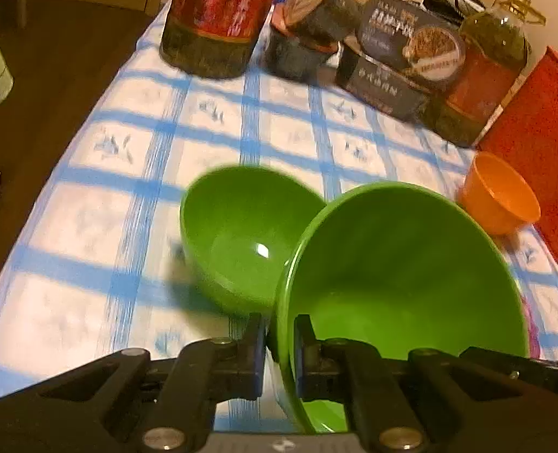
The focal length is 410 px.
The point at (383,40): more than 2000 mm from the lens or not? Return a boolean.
false
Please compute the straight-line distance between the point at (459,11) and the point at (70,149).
about 1558 mm
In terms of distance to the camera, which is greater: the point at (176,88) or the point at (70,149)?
the point at (176,88)
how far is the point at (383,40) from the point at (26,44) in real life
about 1407 mm
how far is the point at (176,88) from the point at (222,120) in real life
about 95 mm
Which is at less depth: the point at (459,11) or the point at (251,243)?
the point at (251,243)
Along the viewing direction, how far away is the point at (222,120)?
about 537 mm
